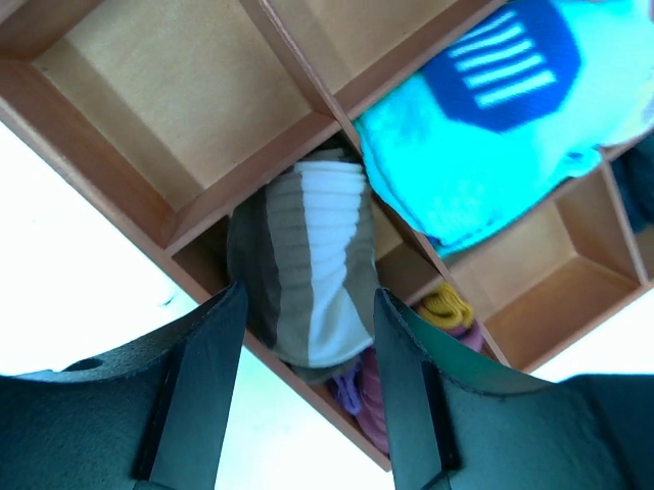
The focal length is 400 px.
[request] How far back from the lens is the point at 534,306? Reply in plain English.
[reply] Maybe 240 millimeters.
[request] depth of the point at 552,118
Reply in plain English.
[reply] The camera is 130 millimeters from the point at 552,118.
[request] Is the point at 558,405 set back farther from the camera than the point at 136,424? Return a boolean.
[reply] false
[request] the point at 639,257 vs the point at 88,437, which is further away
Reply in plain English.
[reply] the point at 639,257
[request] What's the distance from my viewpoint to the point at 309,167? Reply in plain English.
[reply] Depth: 146 millimeters.
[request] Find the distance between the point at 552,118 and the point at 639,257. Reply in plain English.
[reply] My estimate is 119 millimeters.
